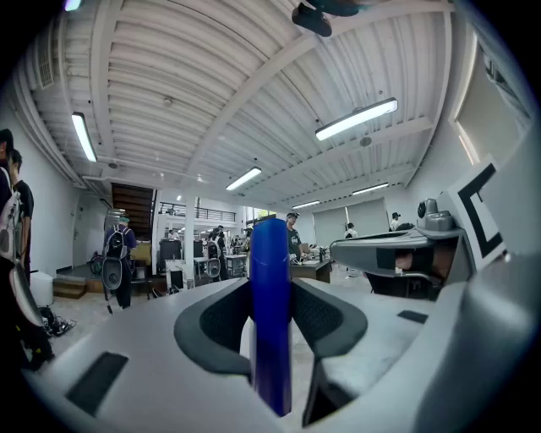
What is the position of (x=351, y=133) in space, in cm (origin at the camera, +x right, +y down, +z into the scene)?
(147.6, -151.3, 188.2)

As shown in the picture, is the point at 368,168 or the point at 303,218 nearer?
the point at 368,168

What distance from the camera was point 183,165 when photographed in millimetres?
2441

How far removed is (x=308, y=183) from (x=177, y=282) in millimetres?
4540

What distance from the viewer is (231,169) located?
2886 mm

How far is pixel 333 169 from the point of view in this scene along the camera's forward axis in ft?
10.441

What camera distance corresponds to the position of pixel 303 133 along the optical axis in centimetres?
194.5

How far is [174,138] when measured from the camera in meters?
1.661

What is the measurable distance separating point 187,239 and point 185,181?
1604 mm

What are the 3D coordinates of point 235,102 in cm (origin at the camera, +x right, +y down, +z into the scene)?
(-41.6, -133.2, 119.1)

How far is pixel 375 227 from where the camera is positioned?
167.71 inches

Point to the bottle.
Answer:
(271, 321)

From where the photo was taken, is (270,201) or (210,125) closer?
(210,125)

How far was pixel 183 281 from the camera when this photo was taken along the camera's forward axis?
2.422 m

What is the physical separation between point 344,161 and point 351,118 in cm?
171.8

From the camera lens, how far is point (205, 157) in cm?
235.0

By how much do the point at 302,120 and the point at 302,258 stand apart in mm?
2450

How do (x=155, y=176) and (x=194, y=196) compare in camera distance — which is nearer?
(x=155, y=176)
